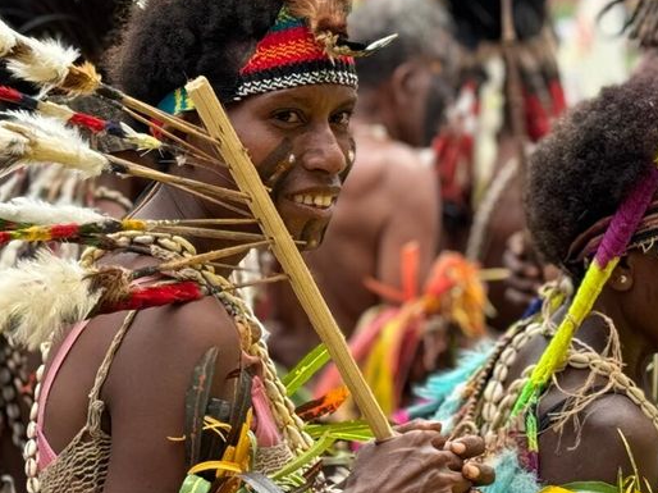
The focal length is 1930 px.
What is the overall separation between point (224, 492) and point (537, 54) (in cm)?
649

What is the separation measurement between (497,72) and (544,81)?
0.83 feet

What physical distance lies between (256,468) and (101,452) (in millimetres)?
253

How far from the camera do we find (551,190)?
12.9 ft

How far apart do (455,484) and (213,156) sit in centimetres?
65

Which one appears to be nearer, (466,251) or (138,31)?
(138,31)

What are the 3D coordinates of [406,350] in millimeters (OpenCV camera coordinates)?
(327, 439, 8212)

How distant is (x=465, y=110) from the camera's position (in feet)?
30.2

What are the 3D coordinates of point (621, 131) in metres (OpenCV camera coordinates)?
(0.57, -0.23, 3.84)

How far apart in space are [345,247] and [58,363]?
4881 mm

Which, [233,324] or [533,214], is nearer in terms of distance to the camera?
[233,324]

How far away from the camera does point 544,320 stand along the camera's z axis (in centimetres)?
400

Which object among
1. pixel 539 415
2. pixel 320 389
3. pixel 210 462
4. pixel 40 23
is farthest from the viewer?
pixel 320 389

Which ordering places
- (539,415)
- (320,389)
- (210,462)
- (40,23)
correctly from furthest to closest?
1. (320,389)
2. (40,23)
3. (539,415)
4. (210,462)

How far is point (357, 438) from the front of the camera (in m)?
3.47

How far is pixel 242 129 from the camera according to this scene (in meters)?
3.23

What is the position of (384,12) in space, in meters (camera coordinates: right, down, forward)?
(0.27, -1.12, 9.28)

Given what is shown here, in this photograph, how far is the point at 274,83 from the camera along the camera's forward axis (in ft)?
10.6

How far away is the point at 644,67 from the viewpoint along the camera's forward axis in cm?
581

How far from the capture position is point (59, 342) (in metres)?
3.31

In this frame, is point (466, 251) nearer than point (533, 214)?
No

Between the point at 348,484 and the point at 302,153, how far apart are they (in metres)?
0.56

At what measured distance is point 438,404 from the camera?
14.3 feet
